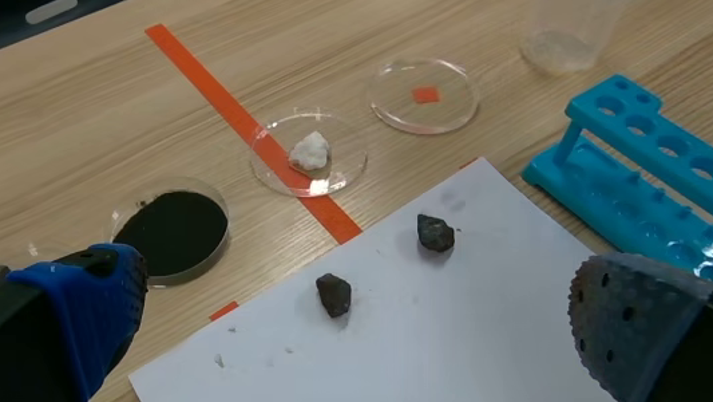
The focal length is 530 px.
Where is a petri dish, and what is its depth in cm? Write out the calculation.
Pixel: (426, 95)
Opposite edges: (368, 96), (478, 96)
Apparent size = 478 − 368 = 110 px
Actual size ≈ 9.3 cm
Depth = focal length × actual size / apparent size = 530 × 9.3 / 110 = 44.8 cm
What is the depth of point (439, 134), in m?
0.42
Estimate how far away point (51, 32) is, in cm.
52.1
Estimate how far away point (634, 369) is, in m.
0.09
